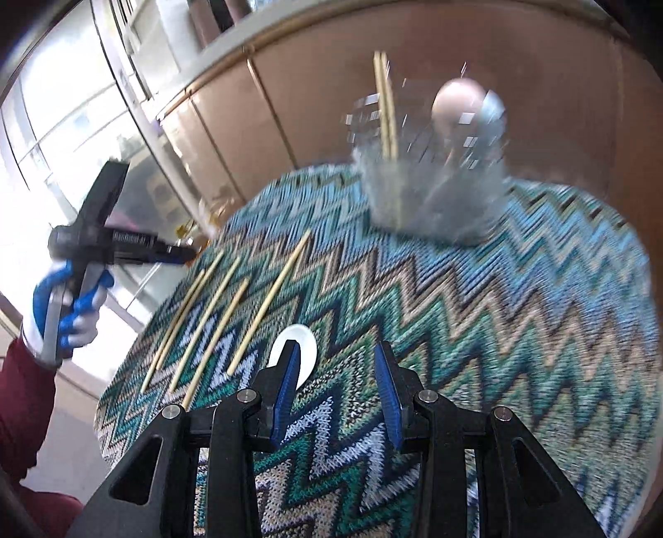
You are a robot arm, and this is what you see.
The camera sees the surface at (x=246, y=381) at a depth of 20.4 cm.
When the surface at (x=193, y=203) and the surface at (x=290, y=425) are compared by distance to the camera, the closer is the surface at (x=290, y=425).
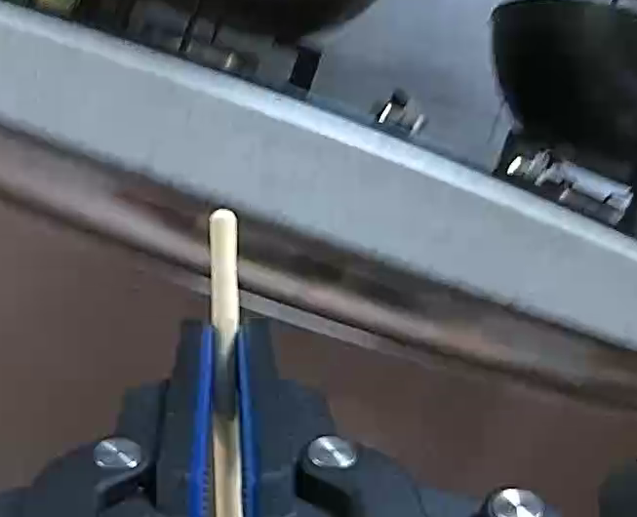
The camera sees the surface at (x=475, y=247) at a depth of 24.8 cm.
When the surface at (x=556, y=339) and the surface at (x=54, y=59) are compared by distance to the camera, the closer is the surface at (x=54, y=59).
